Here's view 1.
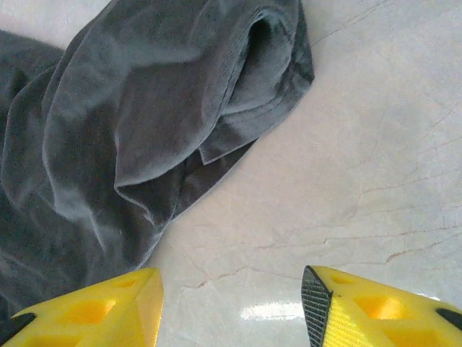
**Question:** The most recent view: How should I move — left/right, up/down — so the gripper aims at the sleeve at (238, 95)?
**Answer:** right by 0.4 cm, then up by 4.3 cm

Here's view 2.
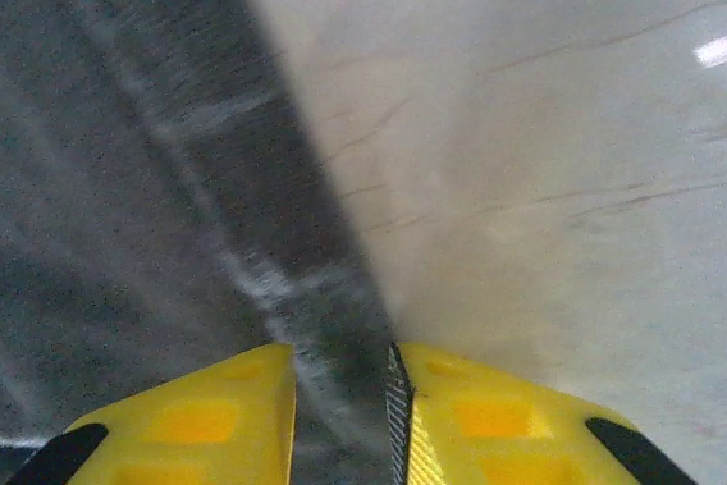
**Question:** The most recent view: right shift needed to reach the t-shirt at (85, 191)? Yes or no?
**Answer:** no

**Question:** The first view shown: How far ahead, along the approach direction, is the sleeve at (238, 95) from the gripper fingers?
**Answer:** approx. 8.8 cm

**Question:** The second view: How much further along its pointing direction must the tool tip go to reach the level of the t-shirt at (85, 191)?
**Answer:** approx. 1.1 cm

